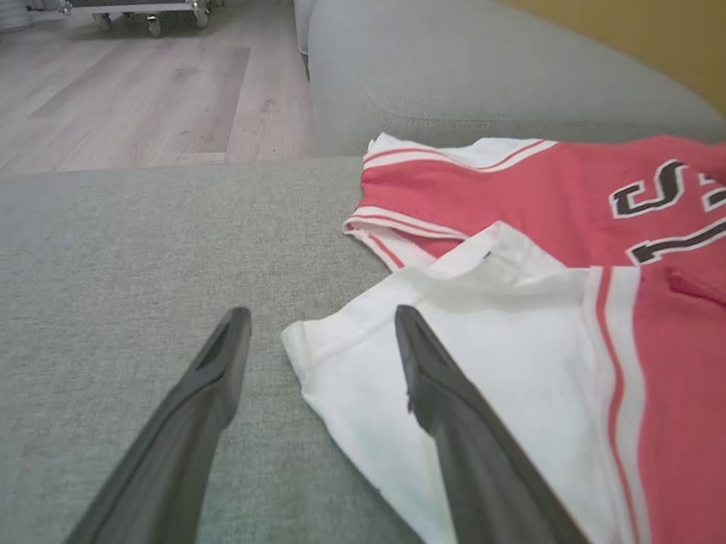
[INFO] depth at the point at (66, 417): 11.4 centimetres.
[INFO] the point at (614, 236) z-depth: 20.4 centimetres.
[INFO] depth to the point at (174, 138): 109.2 centimetres.
[INFO] depth to the point at (265, 474): 10.8 centimetres.
[INFO] camera proximity the point at (657, 273) vs the point at (407, 523): The point at (407, 523).
[INFO] Euclidean distance the point at (271, 40) to the point at (66, 417): 236.7 centimetres.
[INFO] sensor-to-point at (271, 40) distance: 202.7 centimetres.
